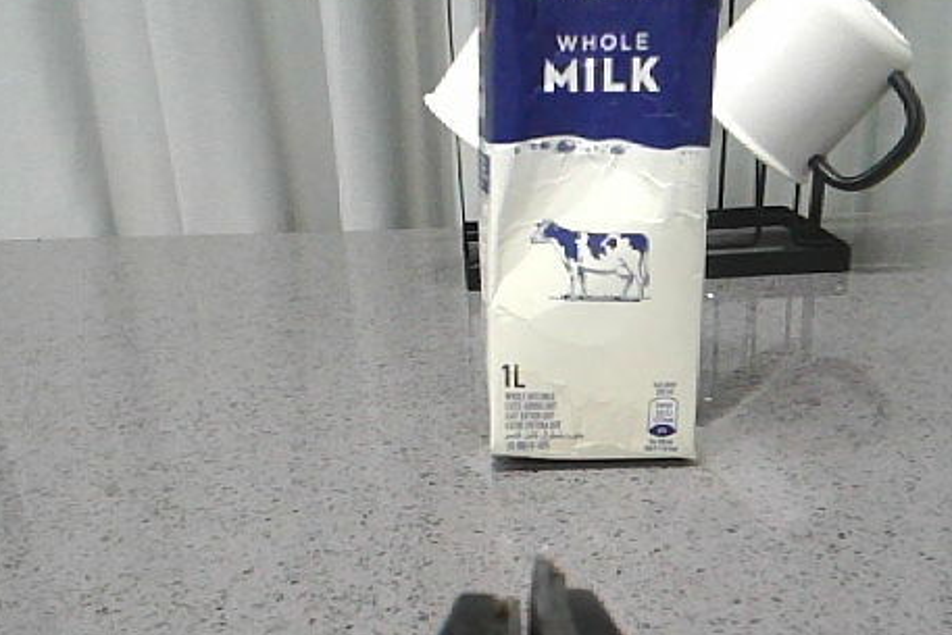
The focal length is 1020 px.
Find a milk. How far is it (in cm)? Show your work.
Location: (596, 57)
Endpoints: (482, 214), (705, 214)
Apparent size = 705 - 482 = 223 px
True size ≈ 7.1 cm
Distance = focal length * true size / apparent size = 1020 * 7.1 / 223 = 32.5 cm
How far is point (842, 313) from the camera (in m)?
0.524
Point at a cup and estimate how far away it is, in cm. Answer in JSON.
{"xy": [809, 57], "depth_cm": 52.3}
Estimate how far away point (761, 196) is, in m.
0.686
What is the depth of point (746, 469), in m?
0.358
